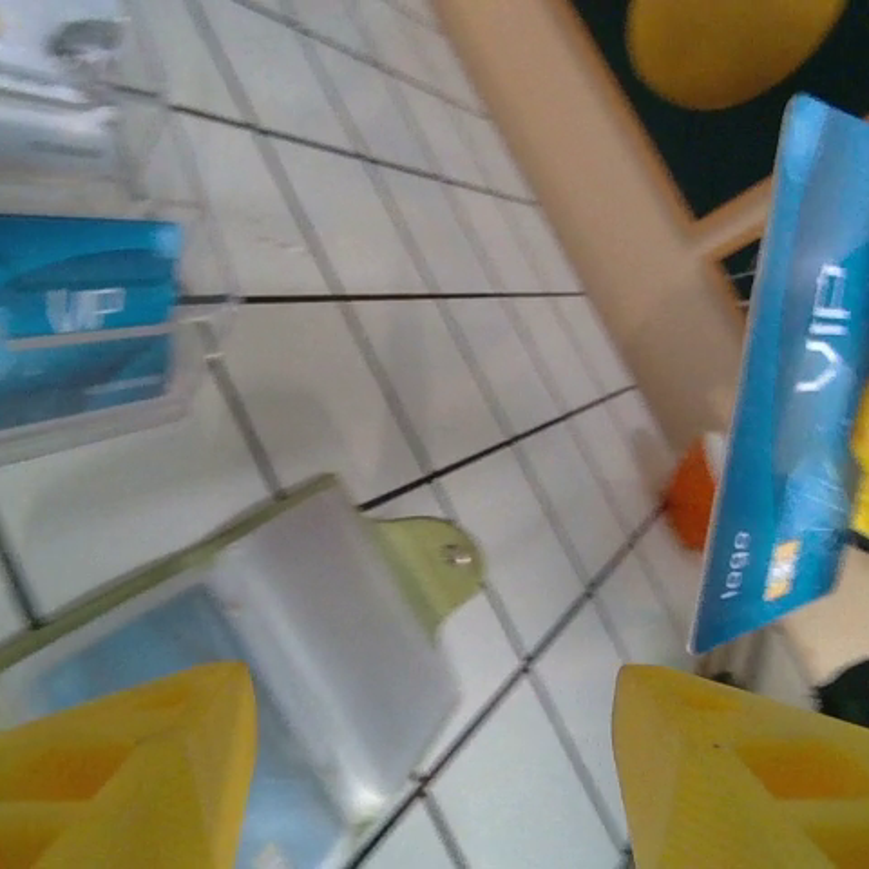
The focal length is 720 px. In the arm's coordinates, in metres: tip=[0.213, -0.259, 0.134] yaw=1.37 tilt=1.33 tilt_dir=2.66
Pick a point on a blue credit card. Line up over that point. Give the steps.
Blue credit card: pixel (804, 362)
Where the gripper would land: (2, 850)
Gap right in the image ≈ 0.029 m
Gap up in the image ≈ 0.049 m
Image right, in the arm's axes = (cos(yaw), sin(yaw)) = (cos(1.37), sin(1.37)) = (0.199, 0.980)
Image up, in the arm's axes = (-sin(yaw), cos(yaw)) = (-0.980, 0.199)
Move = gap right × image right + gap up × image up = 0.029 × (0.199, 0.980) + 0.049 × (-0.980, 0.199) = (-0.042, 0.038) m
Target = tip + move = (0.213, -0.259) + (-0.042, 0.038) = (0.171, -0.221) m
Length of the move = √((-0.042)² + 0.038²) = 0.057 m
Already lined up (within 0.02 m)? 0.057 ≥ 0.02, so no
